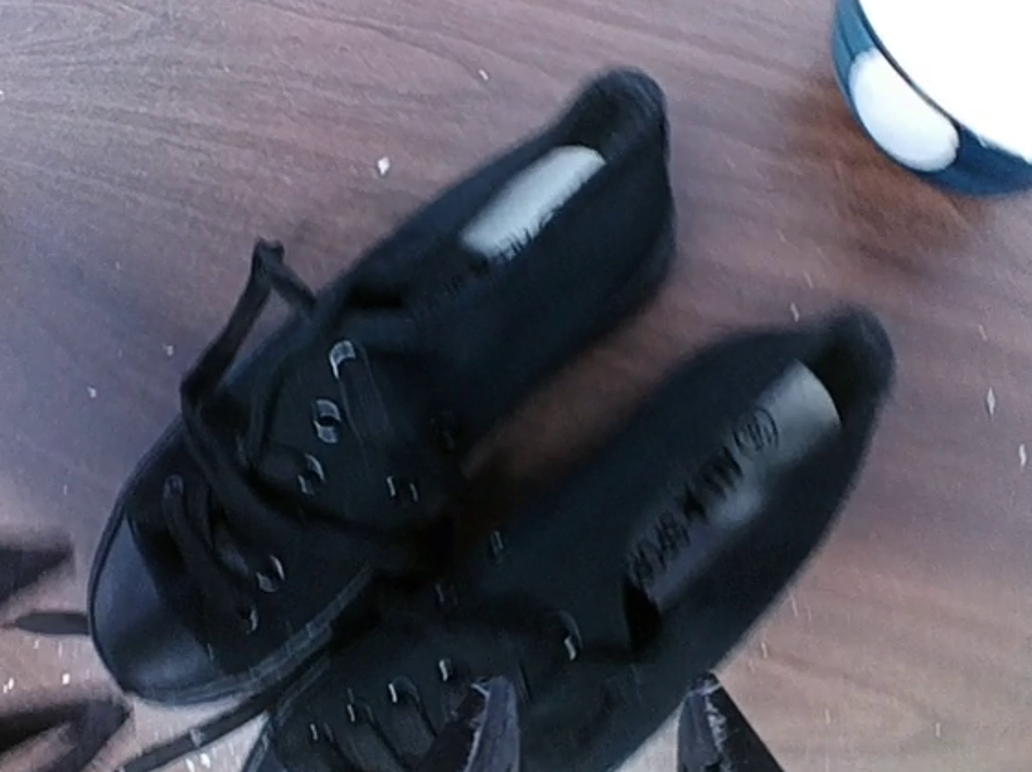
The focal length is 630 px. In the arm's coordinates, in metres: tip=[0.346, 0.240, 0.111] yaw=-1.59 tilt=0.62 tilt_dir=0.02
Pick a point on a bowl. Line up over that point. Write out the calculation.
Bowl: pixel (983, 61)
Spot straight below the gripper: (602, 647)
Gap right in the image ~ 0.126 m
Gap up in the image ~ 0.160 m
Image right, in the arm's axes = (cos(yaw), sin(yaw)) = (cos(-1.59), sin(-1.59)) = (-0.019, -1.000)
Image up, in the arm's axes = (-sin(yaw), cos(yaw)) = (1.000, -0.019)
Move = gap right * image right + gap up * image up = 0.126 * (-0.019, -1.000) + 0.160 * (1.000, -0.019) = (0.158, -0.129) m
Goal = tip + move = (0.346, 0.240) + (0.158, -0.129) = (0.504, 0.111) m
Distance to move = sqrt(0.158**2 + (-0.129)**2) = 0.204 m
Lined up already (within 0.02 m)? 0.204 >= 0.02, so no
